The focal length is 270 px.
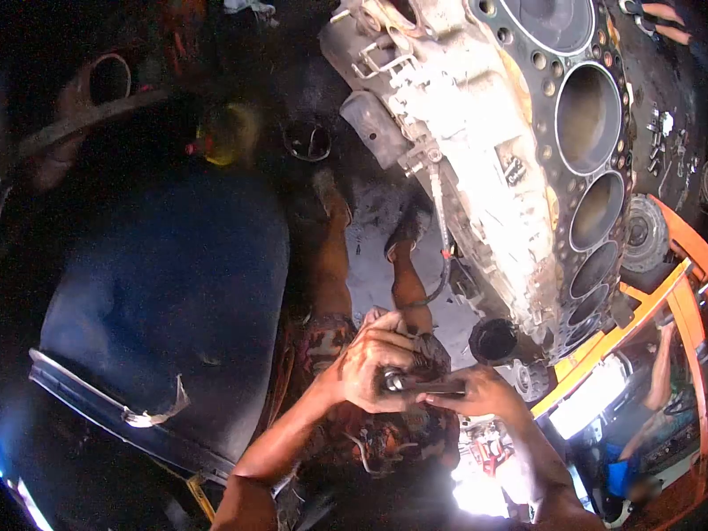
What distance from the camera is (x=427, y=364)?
0.566 metres

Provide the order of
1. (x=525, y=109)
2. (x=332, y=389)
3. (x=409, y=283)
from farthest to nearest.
(x=409, y=283)
(x=332, y=389)
(x=525, y=109)

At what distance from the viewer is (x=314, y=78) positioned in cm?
86.0

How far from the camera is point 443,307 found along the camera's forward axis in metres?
1.483

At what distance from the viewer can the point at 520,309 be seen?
533 millimetres

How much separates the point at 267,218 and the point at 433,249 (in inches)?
27.41

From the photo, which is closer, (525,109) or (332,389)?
(525,109)

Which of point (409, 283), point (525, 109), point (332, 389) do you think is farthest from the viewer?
point (409, 283)

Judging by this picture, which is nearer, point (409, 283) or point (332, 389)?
point (332, 389)

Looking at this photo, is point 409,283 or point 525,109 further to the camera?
point 409,283

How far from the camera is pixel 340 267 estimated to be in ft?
2.632

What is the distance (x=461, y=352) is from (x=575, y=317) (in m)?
1.349

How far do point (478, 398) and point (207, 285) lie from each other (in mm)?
568

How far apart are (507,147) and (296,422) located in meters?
0.415

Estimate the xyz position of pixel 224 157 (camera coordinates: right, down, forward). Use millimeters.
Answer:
(-414, -344, 743)

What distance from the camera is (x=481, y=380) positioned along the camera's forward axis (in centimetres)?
36.4

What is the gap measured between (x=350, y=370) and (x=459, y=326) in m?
1.519

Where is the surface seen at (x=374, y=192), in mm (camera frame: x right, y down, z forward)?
(82, -302, 1100)

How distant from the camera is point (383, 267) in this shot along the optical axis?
1.288 meters

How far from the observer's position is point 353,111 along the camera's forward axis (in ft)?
1.603

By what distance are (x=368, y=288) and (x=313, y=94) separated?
3.182 feet

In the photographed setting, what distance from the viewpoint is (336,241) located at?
0.855m

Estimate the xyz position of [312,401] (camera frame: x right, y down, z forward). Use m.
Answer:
(-0.054, 0.175, 0.316)
